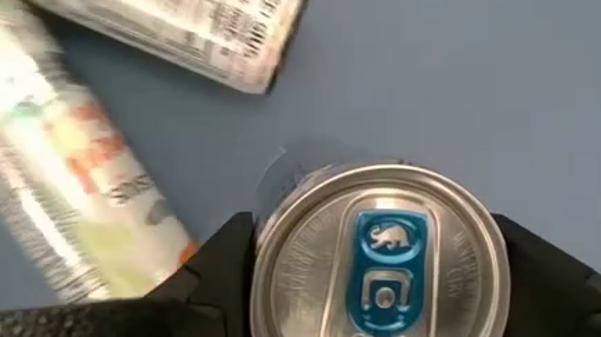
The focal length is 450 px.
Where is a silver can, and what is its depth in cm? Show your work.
Position in the image: (382, 282)
Endpoints: (253, 285), (509, 285)
Span in pixels = 509 − 253 = 256 px
True span ≈ 4.7 cm
Depth = focal length × true span / span in pixels = 450 × 4.7 / 256 = 8.3 cm
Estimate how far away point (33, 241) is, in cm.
16.9
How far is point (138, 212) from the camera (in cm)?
18.4
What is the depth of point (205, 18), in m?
0.18
